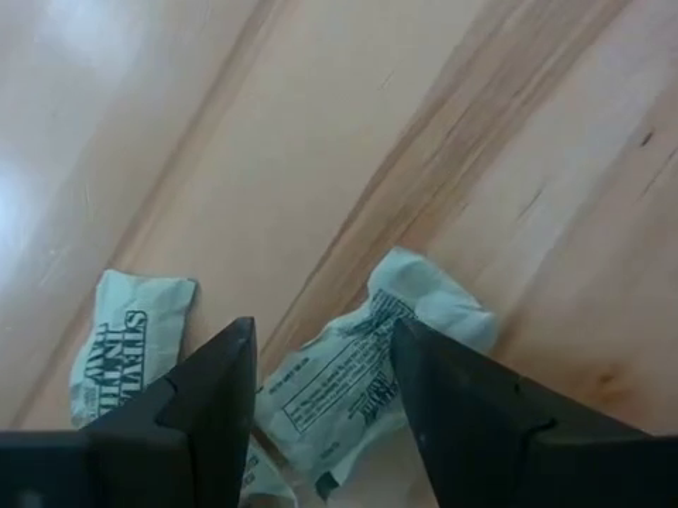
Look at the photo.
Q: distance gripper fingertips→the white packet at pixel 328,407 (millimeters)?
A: 16 millimetres
